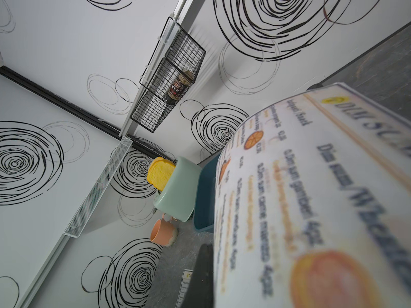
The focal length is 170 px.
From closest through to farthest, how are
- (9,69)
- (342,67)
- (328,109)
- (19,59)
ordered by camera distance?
(328,109) → (342,67) → (19,59) → (9,69)

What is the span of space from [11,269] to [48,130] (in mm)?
505

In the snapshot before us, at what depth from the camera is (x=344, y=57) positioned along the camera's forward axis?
45.9cm

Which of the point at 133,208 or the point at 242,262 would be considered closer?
the point at 242,262

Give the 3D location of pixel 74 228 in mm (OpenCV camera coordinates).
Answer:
(-510, 270, 695)

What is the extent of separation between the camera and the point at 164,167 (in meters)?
0.718

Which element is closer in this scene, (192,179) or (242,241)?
(242,241)

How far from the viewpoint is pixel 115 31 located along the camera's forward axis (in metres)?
0.567

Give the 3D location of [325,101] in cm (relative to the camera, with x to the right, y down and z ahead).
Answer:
(6.3, -2.6, 8.8)

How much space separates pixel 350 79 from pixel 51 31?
3.114ft

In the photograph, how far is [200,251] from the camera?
0.086m

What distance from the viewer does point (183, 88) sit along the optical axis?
0.454 m

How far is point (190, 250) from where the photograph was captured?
63.6 cm

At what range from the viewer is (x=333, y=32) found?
1.409 feet

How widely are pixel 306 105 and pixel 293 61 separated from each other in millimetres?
519

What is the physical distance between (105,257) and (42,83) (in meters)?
0.799

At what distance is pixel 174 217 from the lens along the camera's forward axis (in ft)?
2.405
